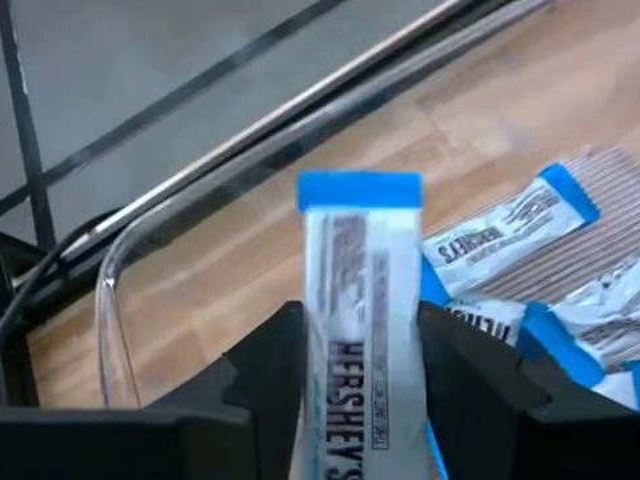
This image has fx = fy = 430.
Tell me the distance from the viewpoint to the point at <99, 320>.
25.3 centimetres
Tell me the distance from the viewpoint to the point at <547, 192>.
20.3 centimetres
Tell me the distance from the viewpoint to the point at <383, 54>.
25.8 centimetres
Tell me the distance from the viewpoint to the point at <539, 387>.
6.3 centimetres
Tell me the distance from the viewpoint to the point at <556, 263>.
19.5 centimetres
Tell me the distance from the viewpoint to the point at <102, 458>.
3.6 centimetres
